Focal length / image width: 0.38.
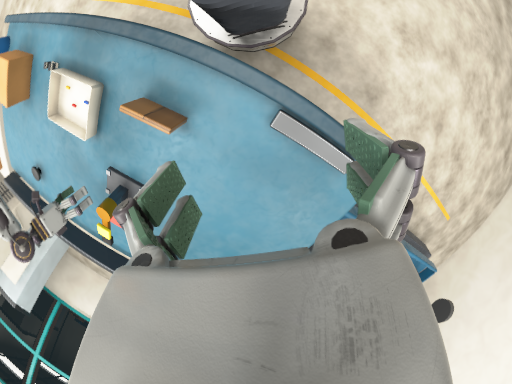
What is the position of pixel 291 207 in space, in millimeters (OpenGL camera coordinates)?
(97, -42, -525)

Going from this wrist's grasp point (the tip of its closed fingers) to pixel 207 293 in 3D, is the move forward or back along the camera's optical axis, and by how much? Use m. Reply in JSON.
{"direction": "back", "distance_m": 0.094}

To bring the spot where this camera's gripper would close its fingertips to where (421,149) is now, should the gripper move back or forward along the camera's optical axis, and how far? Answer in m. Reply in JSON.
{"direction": "back", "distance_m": 0.072}

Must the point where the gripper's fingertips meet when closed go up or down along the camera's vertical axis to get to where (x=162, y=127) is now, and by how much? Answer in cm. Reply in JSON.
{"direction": "up", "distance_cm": 10.8}

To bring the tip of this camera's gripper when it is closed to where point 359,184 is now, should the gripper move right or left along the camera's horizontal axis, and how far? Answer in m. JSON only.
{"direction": "right", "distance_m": 0.055}

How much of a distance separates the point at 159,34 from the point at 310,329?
457mm

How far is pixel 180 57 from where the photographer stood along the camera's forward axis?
0.319 meters

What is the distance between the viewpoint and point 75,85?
0.323 metres

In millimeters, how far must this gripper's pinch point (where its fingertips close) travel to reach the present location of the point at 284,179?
355

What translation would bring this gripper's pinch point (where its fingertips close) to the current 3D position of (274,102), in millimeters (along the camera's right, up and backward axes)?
(33, 172, -244)

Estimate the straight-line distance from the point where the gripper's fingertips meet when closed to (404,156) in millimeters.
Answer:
87

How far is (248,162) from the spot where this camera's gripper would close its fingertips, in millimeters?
333

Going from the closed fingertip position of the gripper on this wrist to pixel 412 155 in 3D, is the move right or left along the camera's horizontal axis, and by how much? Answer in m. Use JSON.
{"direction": "right", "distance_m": 0.054}

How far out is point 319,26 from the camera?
2.713 ft

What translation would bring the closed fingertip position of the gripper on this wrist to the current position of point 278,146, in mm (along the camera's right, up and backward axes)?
(46, 90, -300)

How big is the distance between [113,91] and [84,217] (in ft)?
2.036

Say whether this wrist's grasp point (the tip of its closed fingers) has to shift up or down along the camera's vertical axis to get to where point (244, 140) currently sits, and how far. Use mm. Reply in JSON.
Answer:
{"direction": "up", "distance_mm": 102}

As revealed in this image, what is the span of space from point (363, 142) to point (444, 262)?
13.684 ft

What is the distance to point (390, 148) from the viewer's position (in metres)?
0.070

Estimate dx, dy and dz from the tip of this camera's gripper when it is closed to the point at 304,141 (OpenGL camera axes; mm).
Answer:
(99, 95, -271)
